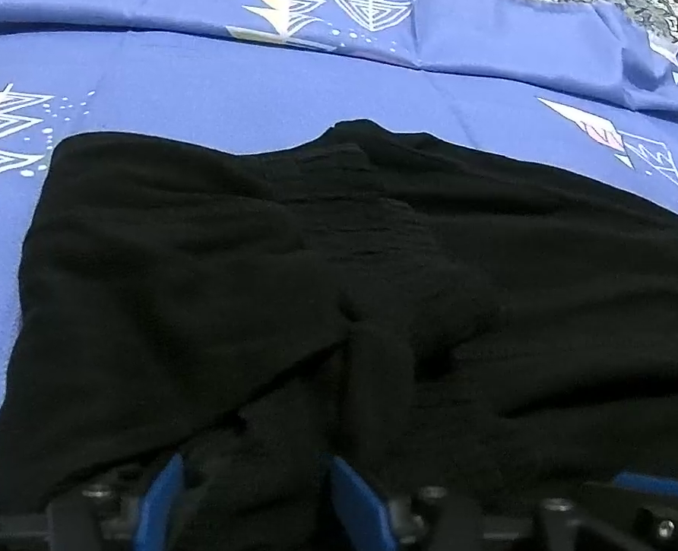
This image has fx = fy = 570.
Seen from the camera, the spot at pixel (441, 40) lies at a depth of 511 mm.
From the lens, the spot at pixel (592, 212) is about 317 mm away.
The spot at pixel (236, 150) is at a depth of 320 mm.
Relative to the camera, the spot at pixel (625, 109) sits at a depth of 551 mm.
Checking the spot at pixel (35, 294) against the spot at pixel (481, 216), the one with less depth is the spot at pixel (35, 294).
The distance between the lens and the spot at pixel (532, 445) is 187 mm.
